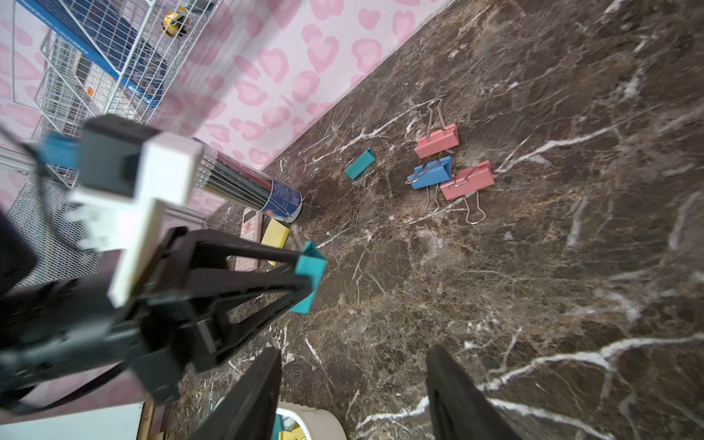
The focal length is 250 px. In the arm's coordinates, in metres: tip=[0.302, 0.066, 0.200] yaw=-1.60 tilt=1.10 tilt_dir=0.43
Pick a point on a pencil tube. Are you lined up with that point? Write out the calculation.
Pencil tube: at (248, 182)
Going straight down, the gripper lands at: (488, 358)
Offset right in the picture ≈ -0.288 m
Offset up in the picture ≈ 0.241 m
Picture right, in the arm's axes = (cos(yaw), sin(yaw)) = (cos(-1.60), sin(-1.60)) = (-0.029, -1.000)
Picture up, in the arm's axes = (-sin(yaw), cos(yaw)) = (1.000, -0.029)
Move = offset right × picture right + offset up × picture up = -0.288 × (-0.029, -1.000) + 0.241 × (1.000, -0.029) = (0.249, 0.281) m
Goal = tip + move = (0.302, 0.066) + (0.249, 0.281) = (0.551, 0.347) m
Length of the move = √(0.249² + 0.281²) = 0.375 m
Lined up (within 0.02 m)? 0.375 ≥ 0.02, so no
